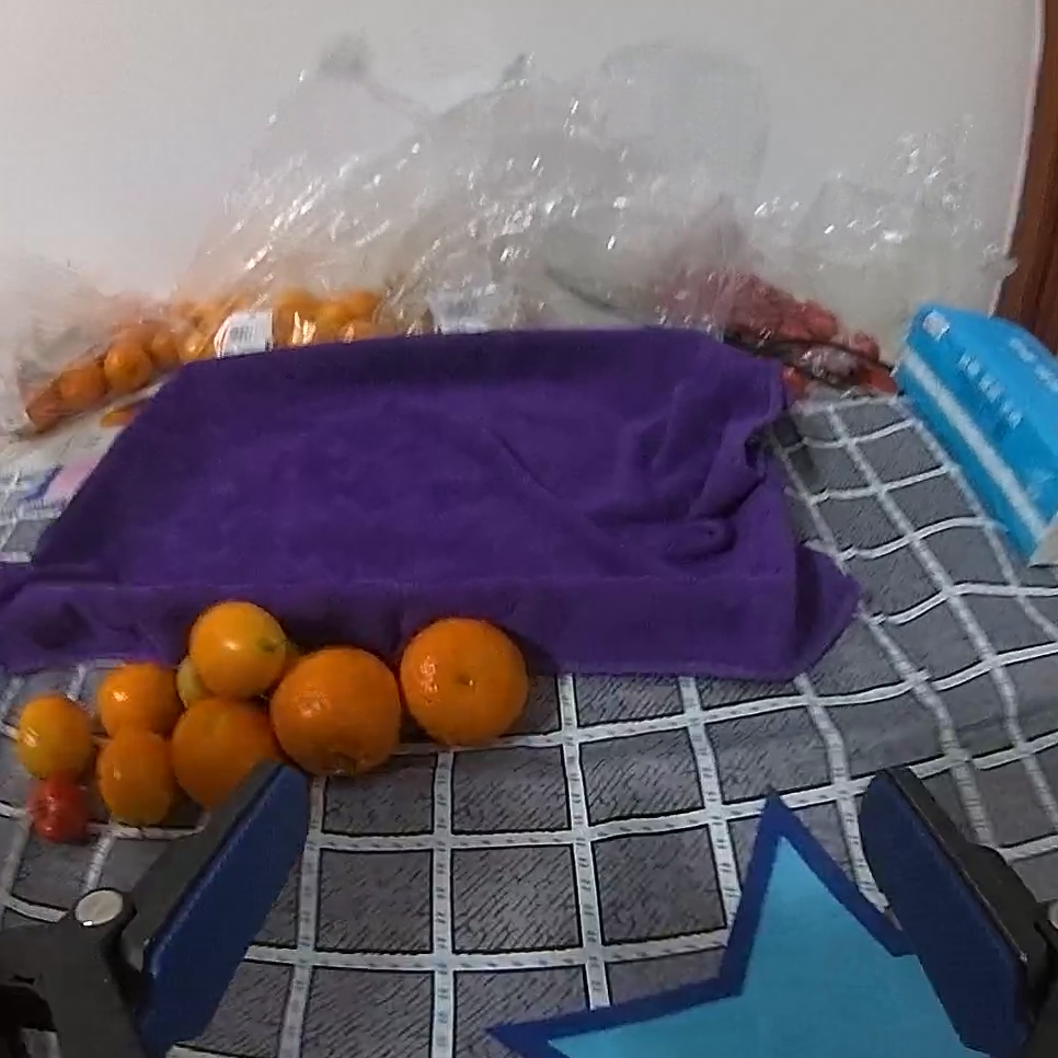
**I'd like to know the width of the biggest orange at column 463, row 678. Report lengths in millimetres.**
approximately 42 mm

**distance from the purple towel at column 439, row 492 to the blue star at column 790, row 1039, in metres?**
approximately 0.263 m

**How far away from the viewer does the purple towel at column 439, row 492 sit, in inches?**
approximately 12.2 in

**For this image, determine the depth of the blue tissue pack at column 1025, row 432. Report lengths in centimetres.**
approximately 26.1 cm

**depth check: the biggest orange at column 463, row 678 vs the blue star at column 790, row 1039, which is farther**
the biggest orange

